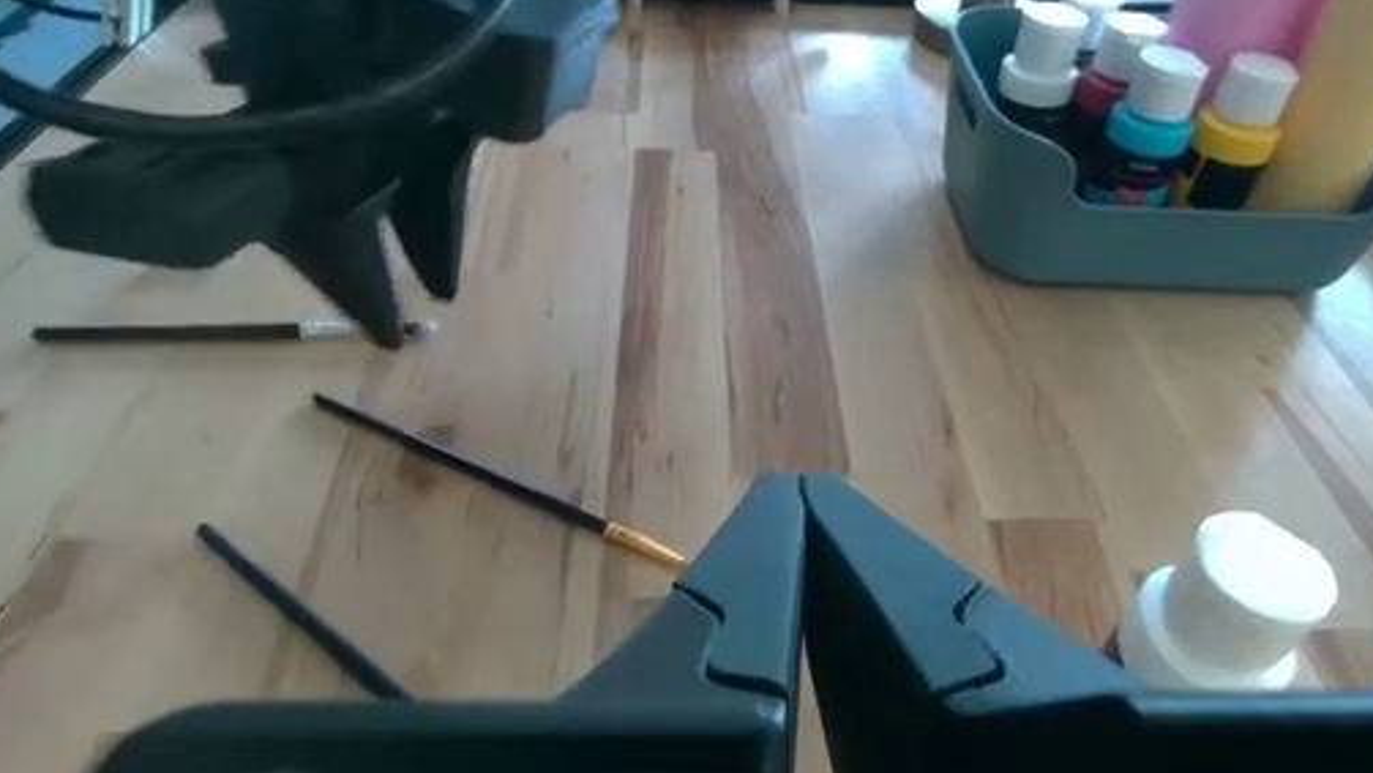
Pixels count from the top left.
Quick one: the small bottle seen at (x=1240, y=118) narrower than 0.065 m? (yes/no)
yes
Keeping the camera still, which direction would the small bottle have to move to be centred left-to-right in the image? Answer left or right.
left
